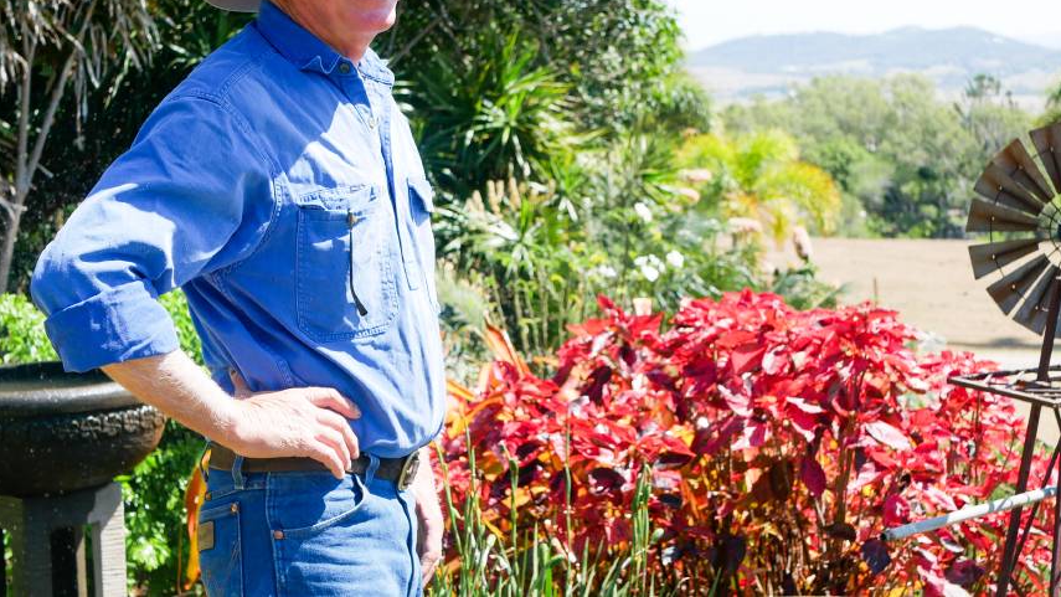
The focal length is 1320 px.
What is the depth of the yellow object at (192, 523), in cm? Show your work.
Edge pixels: (201, 456), (191, 590)
Physical size ≈ 35.8 cm
Apparent size = √((201 - 191)² + (590 - 456)²) = 134 px
Depth = focal length · physical size / apparent size = 1320 · 35.8 / 134 = 352.7 cm
